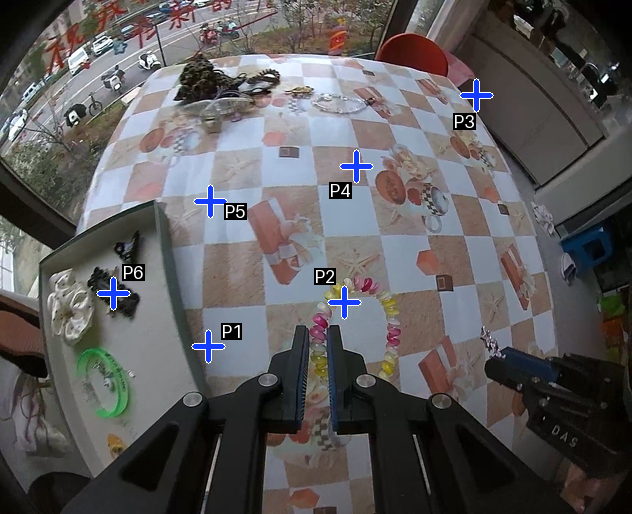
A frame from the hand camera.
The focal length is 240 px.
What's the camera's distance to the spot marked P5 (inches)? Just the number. 9.9
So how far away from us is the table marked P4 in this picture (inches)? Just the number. 11.5
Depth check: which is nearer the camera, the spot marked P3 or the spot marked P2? spot marked P2
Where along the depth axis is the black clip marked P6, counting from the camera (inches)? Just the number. 7.6
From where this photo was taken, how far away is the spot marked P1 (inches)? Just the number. 8.3
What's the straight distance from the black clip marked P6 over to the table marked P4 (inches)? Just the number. 12.9
